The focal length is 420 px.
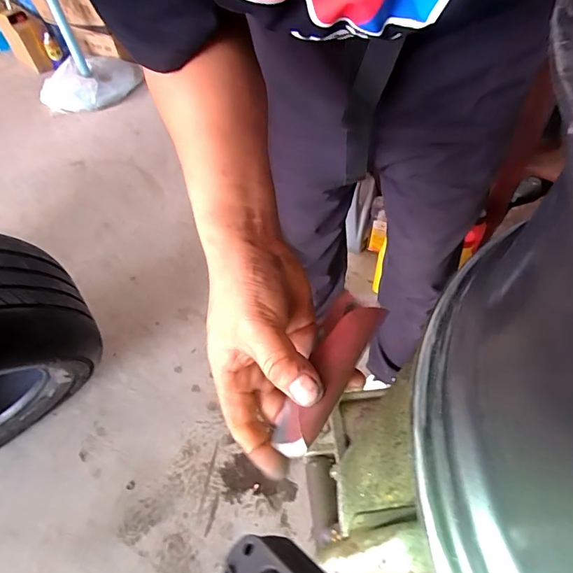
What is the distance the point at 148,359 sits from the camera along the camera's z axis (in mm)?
1157

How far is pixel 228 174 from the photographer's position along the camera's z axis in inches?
12.31

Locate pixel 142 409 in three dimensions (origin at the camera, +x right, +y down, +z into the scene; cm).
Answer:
(-36.3, 31.0, 107.8)

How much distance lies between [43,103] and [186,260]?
127.4cm

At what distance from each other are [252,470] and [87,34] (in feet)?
7.049

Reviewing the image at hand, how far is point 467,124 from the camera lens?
1.670 ft

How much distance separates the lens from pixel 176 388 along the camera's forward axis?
111.2 centimetres

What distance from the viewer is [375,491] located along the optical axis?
0.946 feet

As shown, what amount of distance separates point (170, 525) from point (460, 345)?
87.7 cm

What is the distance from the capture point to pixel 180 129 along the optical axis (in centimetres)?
33.9

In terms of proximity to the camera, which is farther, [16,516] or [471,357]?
[16,516]

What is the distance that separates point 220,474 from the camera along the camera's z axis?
96.8cm

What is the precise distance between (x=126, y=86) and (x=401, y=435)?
225.5 cm

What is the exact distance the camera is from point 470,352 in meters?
0.257

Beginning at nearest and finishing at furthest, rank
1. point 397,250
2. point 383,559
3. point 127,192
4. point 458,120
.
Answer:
1. point 383,559
2. point 458,120
3. point 397,250
4. point 127,192

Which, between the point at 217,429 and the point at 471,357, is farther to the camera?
the point at 217,429

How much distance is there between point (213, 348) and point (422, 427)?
0.478 ft

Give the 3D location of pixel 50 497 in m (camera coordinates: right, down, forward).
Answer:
(-0.516, 0.462, 0.943)

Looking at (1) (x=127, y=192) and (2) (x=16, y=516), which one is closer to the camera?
(2) (x=16, y=516)

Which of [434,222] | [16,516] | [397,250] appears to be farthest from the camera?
[16,516]

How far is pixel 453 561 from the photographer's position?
226mm

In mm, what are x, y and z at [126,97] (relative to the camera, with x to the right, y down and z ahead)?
(-762, -900, 2038)

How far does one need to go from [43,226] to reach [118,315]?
507 millimetres
